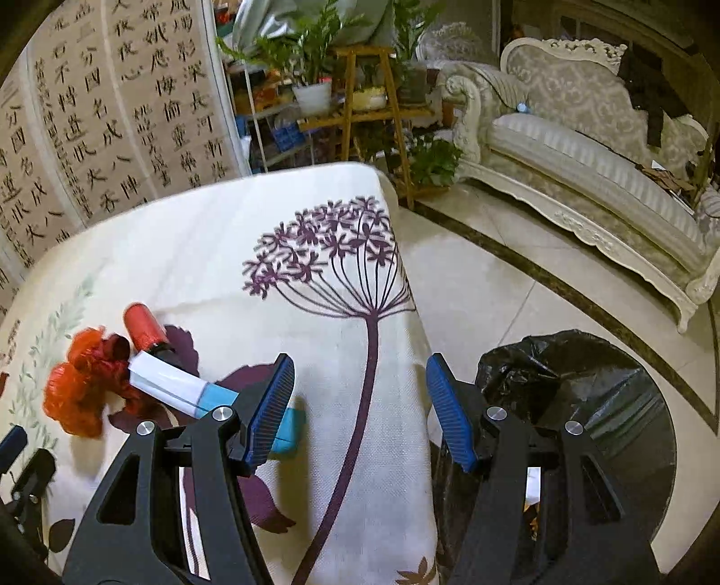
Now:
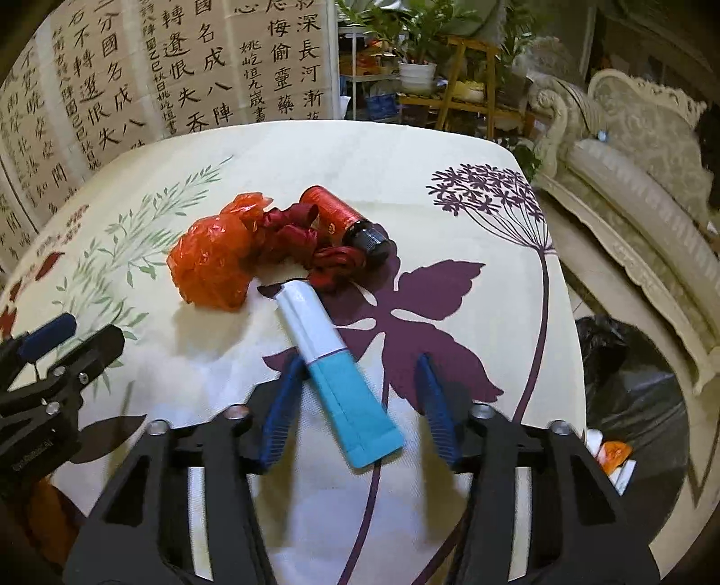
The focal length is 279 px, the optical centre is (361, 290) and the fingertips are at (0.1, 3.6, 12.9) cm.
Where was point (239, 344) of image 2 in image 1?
[102, 466]
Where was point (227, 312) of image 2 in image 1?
[93, 439]
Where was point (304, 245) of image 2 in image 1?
[112, 379]
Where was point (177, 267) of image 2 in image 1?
[47, 412]
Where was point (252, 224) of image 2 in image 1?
[86, 364]
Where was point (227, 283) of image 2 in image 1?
[76, 422]
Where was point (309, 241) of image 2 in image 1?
[114, 375]
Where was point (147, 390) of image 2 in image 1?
[69, 501]
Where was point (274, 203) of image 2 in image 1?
[108, 329]
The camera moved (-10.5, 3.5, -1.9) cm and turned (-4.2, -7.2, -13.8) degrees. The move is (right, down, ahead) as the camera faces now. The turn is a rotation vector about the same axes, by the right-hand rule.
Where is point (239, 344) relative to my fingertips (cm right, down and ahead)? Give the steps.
In image 1: (102, 466)
Lens distortion: too large to triangulate
Depth ≈ 13.2 cm
Right of the camera ≈ -6.3 cm
Down from the camera ≈ 2.8 cm
Offset = (right, down, depth) − fingertips = (-6.3, 2.8, 13.2) − (0.1, 3.6, 12.9) = (-6.4, -0.8, 0.3) cm
If I closed now, would that point be between the fingertips? no
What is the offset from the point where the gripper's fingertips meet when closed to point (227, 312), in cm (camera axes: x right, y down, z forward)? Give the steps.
In image 1: (93, 439)
Lens distortion: too large to triangulate
Depth ≈ 14.4 cm
Right of the camera ≈ -7.5 cm
Down from the camera ≈ 1.2 cm
Offset = (right, down, depth) − fingertips = (-7.5, 1.2, 14.4) − (0.1, 3.6, 12.9) = (-7.6, -2.4, 1.5) cm
If I closed now, would that point be between the fingertips? no
